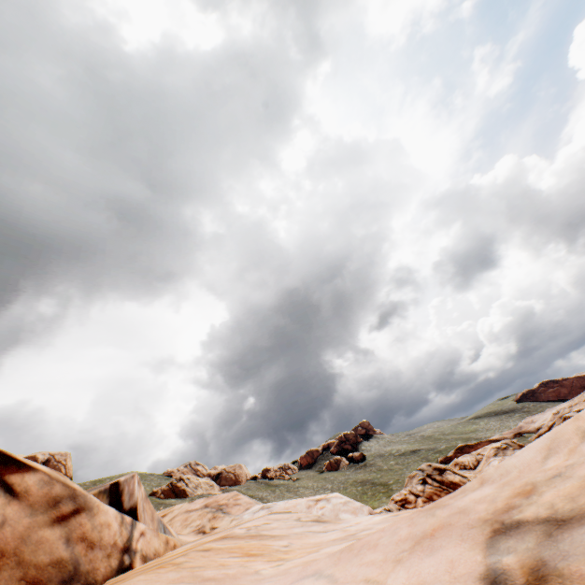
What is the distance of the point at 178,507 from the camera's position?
23952 millimetres

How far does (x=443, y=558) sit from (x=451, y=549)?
0.40ft

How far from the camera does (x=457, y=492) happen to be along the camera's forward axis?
3606 millimetres

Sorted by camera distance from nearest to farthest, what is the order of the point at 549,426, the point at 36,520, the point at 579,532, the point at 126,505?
1. the point at 579,532
2. the point at 36,520
3. the point at 126,505
4. the point at 549,426

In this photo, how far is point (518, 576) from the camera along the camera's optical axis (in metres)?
1.79

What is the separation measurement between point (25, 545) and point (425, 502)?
54.2 metres

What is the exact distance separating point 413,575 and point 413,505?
5589 centimetres

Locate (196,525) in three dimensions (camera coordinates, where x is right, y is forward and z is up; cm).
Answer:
(-638, 1986, -1556)

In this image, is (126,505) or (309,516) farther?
(126,505)

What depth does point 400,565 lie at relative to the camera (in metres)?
2.48

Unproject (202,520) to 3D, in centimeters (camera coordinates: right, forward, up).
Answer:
(-619, 2045, -1564)

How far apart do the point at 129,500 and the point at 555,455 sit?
12367mm

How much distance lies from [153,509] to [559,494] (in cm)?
1486

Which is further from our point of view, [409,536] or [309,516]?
[309,516]

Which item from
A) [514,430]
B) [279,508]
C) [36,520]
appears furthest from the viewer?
[514,430]

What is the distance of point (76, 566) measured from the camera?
5.35 metres

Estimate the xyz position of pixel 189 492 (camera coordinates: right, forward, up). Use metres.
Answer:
(-27.02, 78.00, -52.31)

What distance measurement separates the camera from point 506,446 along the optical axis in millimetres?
53580

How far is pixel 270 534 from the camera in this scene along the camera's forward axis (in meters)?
6.46

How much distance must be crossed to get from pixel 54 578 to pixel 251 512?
18.6 m

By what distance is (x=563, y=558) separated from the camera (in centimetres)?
178

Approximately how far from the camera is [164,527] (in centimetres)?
1270
